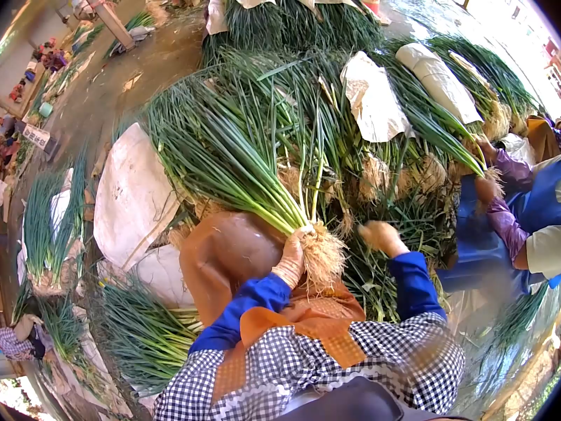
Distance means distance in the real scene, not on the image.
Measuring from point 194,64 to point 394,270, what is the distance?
163.8 cm

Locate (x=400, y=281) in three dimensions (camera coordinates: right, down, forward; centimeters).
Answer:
(28.7, 16.6, 43.6)

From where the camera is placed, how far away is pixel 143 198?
0.758 m

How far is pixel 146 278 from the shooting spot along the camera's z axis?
2.840 ft

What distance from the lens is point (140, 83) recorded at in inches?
49.85

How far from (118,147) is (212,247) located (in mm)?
790

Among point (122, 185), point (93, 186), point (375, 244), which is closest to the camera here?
point (375, 244)

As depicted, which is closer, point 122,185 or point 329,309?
point 329,309

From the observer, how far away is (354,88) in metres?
0.711

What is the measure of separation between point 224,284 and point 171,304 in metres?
0.540

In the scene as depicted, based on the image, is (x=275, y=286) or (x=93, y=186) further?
(x=93, y=186)

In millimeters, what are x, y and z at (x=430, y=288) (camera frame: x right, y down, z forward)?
(348, 177, 382)

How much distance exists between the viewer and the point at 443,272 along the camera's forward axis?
701 millimetres

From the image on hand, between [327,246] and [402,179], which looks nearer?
[327,246]

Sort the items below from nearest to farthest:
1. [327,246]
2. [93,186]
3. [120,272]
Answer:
[327,246] < [120,272] < [93,186]

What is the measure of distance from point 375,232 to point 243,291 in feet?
1.225

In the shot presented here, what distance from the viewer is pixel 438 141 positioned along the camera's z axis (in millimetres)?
742

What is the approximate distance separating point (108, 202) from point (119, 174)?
166 mm

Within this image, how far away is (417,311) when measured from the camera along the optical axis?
362 millimetres

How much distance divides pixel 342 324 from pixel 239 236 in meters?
0.317

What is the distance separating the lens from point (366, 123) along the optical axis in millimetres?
675

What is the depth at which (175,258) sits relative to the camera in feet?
2.674

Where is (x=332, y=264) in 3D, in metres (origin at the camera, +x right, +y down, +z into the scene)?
(0.122, 0.125, 0.486)
